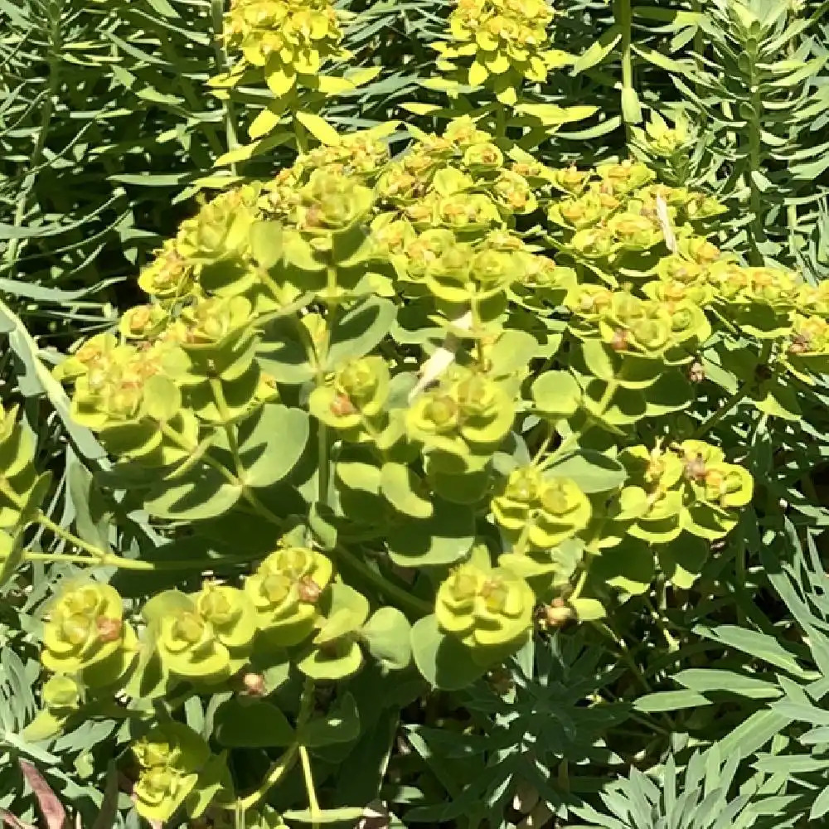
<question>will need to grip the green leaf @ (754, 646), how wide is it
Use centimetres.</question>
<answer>Probably around 0.7 centimetres.</answer>
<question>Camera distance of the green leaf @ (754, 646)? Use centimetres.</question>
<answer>Its depth is about 47.7 centimetres.</answer>
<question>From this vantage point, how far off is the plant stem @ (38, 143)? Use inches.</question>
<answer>The plant stem @ (38, 143) sits about 22.7 inches away.</answer>
